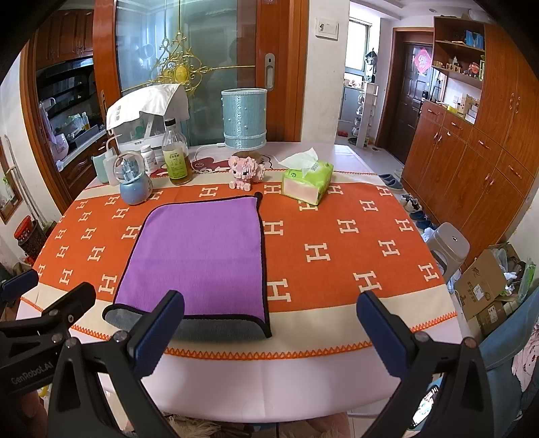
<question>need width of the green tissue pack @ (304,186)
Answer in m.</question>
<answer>About 0.109 meters</answer>
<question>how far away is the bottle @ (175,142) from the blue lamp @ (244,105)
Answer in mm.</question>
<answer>About 213 millimeters</answer>
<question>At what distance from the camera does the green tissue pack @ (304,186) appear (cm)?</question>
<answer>About 47.6 centimeters</answer>
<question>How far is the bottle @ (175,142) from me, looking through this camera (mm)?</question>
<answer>About 474 millimeters</answer>
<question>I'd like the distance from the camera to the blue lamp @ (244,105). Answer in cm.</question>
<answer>About 48.6 centimeters</answer>
